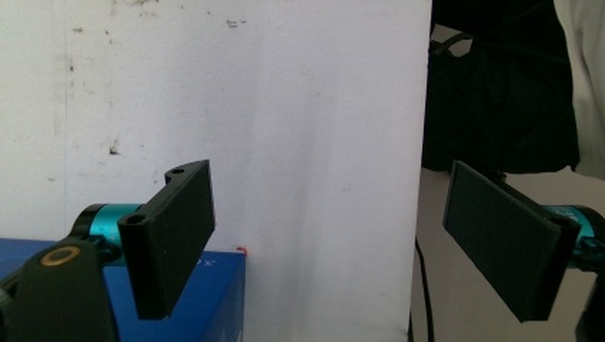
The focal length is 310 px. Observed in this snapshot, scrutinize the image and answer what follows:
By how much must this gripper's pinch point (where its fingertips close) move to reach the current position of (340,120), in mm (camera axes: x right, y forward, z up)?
(22, 142, 48)

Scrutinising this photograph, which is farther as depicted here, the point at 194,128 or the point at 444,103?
the point at 444,103

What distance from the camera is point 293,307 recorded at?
0.26 meters

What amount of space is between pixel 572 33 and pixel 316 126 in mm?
304

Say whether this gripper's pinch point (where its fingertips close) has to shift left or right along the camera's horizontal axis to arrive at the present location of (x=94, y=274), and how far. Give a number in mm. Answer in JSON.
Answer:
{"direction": "left", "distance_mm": 49}

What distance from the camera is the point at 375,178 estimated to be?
0.26 metres

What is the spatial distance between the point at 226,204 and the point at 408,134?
0.532 feet

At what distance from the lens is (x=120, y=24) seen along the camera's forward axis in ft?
0.82

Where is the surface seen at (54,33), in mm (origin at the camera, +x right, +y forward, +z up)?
(-201, 250, 112)

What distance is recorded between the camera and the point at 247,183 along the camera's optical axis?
25.7 centimetres

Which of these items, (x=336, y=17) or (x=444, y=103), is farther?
(x=444, y=103)

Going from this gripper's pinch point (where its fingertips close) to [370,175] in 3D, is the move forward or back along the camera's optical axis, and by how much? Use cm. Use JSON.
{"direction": "forward", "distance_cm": 14.4}

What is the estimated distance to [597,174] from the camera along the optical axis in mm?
340

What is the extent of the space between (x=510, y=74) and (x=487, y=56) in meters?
0.03

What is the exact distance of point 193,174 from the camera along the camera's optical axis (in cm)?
9.2

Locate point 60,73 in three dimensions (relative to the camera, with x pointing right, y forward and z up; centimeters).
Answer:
(-19.8, 25.2, 8.0)

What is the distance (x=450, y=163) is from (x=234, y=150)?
0.924 feet

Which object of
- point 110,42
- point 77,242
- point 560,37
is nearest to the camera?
point 77,242

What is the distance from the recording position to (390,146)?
0.838ft

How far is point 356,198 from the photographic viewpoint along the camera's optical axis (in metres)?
0.26

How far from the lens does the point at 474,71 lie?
0.36m

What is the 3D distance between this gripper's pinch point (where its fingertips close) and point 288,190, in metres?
0.15

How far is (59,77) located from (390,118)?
0.28 m

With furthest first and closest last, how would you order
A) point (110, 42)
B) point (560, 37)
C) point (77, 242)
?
point (560, 37) → point (110, 42) → point (77, 242)

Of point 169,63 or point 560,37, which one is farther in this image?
point 560,37

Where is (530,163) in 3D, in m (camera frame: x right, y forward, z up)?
(0.276, 0.369, 0.009)

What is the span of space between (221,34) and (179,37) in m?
0.04
